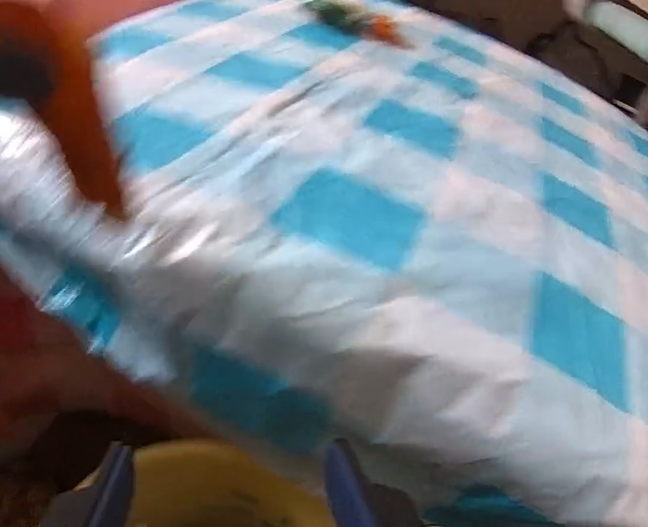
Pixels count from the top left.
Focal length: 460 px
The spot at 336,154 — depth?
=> I'd estimate 22cm.
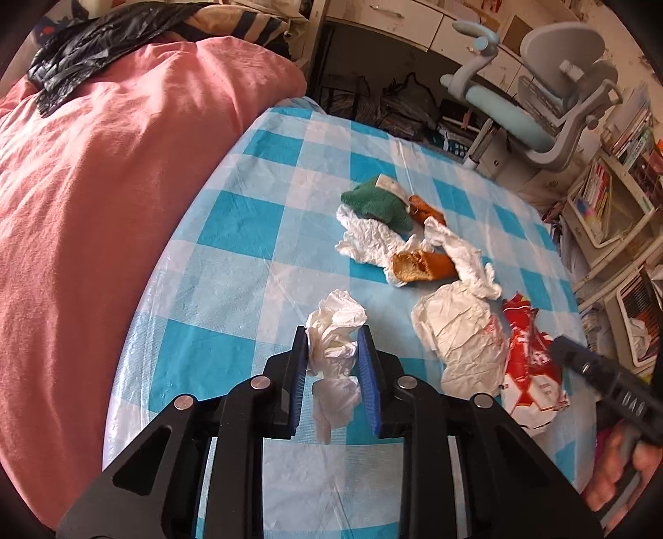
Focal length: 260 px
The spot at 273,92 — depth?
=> I'd estimate 32cm.
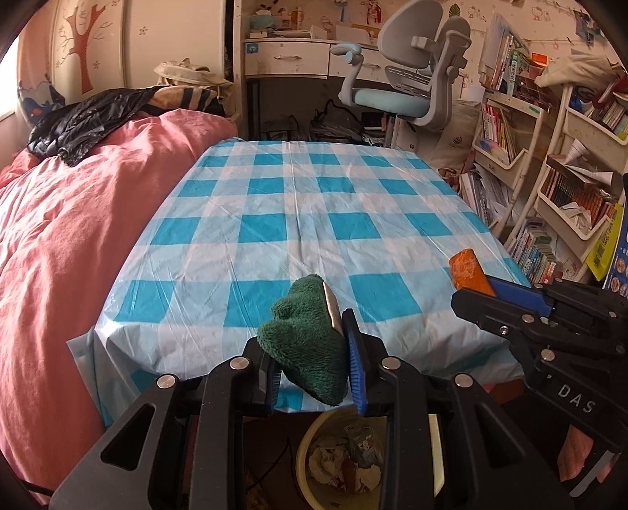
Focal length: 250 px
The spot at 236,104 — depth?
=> I'd estimate 96cm.
